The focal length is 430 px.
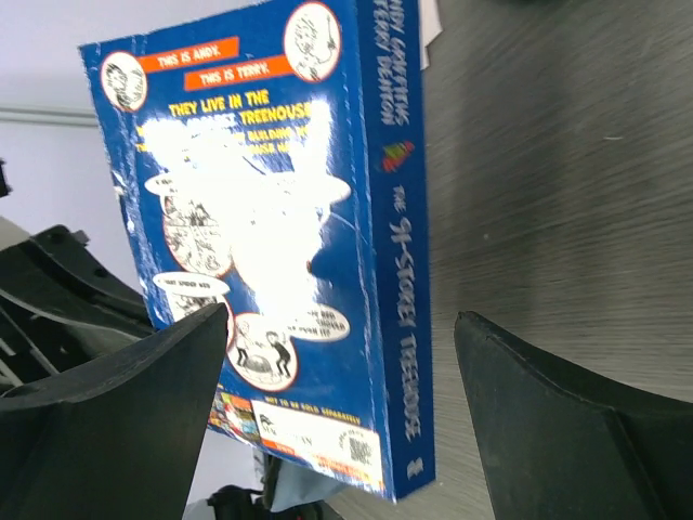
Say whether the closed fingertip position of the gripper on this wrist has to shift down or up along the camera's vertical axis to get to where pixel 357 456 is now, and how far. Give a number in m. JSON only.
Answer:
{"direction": "down", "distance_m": 0.057}

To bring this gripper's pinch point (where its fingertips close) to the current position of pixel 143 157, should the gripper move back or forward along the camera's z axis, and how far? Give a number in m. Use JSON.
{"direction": "forward", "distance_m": 0.022}

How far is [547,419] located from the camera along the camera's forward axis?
0.264 feet

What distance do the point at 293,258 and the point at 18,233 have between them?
0.201 meters

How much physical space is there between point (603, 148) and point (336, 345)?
0.161 m

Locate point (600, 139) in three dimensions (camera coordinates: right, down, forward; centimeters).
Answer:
(12.2, -5.8, 20.3)

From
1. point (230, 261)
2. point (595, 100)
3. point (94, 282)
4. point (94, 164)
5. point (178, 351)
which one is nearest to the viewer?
point (178, 351)

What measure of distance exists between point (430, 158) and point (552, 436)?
0.882 ft

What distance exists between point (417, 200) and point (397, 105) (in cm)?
3.0

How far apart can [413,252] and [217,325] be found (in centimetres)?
6.8

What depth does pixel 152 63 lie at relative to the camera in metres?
0.152

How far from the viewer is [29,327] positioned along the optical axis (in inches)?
8.70

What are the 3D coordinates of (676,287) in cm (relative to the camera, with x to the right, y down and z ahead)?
(14.0, 1.2, 17.9)

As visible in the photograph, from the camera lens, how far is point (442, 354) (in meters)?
0.325

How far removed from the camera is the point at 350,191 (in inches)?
5.07

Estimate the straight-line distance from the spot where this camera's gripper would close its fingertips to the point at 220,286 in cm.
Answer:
5.5

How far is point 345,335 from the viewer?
14.7cm

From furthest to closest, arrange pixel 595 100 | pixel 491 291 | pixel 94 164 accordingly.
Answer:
1. pixel 94 164
2. pixel 491 291
3. pixel 595 100

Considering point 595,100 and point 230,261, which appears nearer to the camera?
point 230,261

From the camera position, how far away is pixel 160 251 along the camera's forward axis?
18.5 centimetres

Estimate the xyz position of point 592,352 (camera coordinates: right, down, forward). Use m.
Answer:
(0.125, 0.047, 0.214)

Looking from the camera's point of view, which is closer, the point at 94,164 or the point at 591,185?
the point at 591,185

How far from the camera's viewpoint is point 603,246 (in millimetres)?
206

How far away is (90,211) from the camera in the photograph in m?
0.863

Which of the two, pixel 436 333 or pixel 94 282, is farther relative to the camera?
pixel 436 333

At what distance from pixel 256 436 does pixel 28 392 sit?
13.9cm

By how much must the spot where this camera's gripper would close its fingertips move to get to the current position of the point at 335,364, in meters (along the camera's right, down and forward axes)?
(-0.002, 0.020, 0.004)
